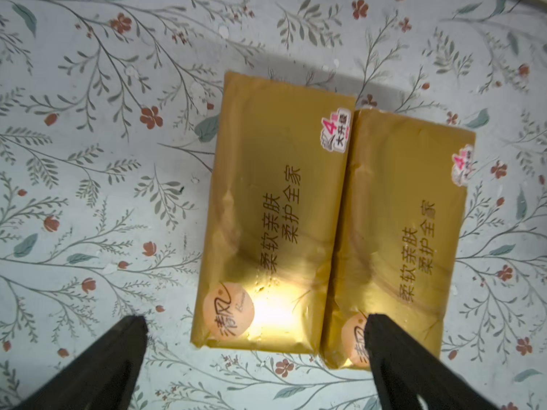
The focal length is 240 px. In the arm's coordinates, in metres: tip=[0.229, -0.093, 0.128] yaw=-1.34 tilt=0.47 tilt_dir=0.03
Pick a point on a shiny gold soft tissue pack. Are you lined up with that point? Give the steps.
Shiny gold soft tissue pack: at (289, 132)
Going straight down, the gripper lands at: (254, 284)
Error right in the picture ≈ 0.020 m
Error up in the picture ≈ 0.082 m
Picture right, in the arm's axes = (cos(yaw), sin(yaw)) = (cos(-1.34), sin(-1.34)) = (0.229, -0.973)
Picture up, in the arm's axes = (-sin(yaw), cos(yaw)) = (0.973, 0.229)
Move = error right · picture right + error up · picture up = 0.020 · (0.229, -0.973) + 0.082 · (0.973, 0.229) = (0.084, -0.001) m
Target = tip + move = (0.229, -0.093) + (0.084, -0.001) = (0.313, -0.094) m
Distance to move = √(0.084² + (-0.001)²) = 0.084 m
Lined up (within 0.02 m)? 0.084 ≥ 0.02, so no
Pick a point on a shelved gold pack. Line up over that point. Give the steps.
Shelved gold pack: at (277, 179)
Going straight down, the gripper lands at: (254, 284)
Error right in the picture ≈ 0.013 m
Error up in the picture ≈ 0.056 m
Picture right, in the arm's axes = (cos(yaw), sin(yaw)) = (cos(-1.34), sin(-1.34)) = (0.229, -0.973)
Picture up, in the arm's axes = (-sin(yaw), cos(yaw)) = (0.973, 0.229)
Move = error right · picture right + error up · picture up = 0.013 · (0.229, -0.973) + 0.056 · (0.973, 0.229) = (0.057, 0.000) m
Target = tip + move = (0.229, -0.093) + (0.057, 0.000) = (0.286, -0.093) m
Distance to move = √(0.057² + 0.000²) = 0.057 m
Lined up before the move (within 0.02 m)? 0.057 ≥ 0.02, so no
